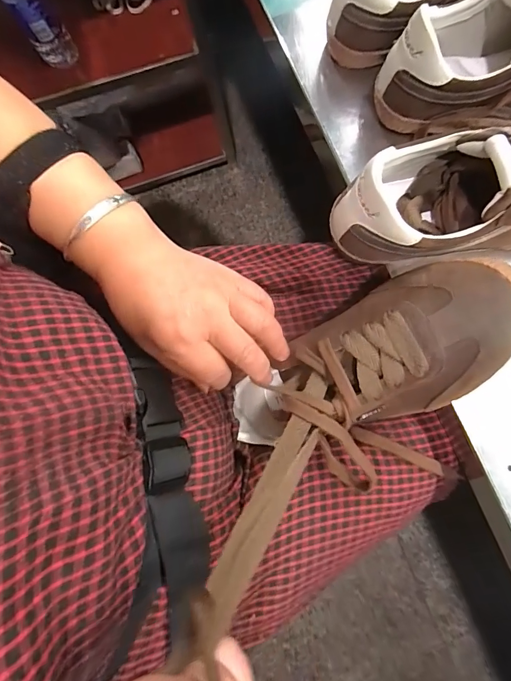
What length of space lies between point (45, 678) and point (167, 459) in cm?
10.5

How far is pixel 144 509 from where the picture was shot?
0.250m

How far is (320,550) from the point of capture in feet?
1.074

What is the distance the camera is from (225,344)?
257 millimetres

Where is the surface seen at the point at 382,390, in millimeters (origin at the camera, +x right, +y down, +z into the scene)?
(89, 33, 268)

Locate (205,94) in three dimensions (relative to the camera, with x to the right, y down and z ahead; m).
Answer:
(-0.132, -0.673, 0.993)

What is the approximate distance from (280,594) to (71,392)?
0.234m

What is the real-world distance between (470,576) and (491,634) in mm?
118

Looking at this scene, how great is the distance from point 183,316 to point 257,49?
0.953m

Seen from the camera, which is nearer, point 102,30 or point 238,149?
point 102,30

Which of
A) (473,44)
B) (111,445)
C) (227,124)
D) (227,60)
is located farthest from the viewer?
(227,124)

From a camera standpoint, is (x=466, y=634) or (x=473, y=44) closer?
(x=473, y=44)

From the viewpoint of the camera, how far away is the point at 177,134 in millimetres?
1062

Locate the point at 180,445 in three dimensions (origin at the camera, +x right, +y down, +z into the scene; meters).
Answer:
(-0.049, 0.068, 0.280)

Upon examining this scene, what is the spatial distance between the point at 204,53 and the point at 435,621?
1.457 metres

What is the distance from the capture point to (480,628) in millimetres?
919

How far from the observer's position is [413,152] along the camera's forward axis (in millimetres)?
254

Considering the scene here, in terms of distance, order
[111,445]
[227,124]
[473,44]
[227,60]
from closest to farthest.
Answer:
[111,445], [473,44], [227,60], [227,124]

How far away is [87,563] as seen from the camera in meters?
0.205

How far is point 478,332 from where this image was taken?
231mm

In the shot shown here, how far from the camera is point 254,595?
324mm

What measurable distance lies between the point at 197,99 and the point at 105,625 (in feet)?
3.691

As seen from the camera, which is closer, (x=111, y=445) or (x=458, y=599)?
(x=111, y=445)
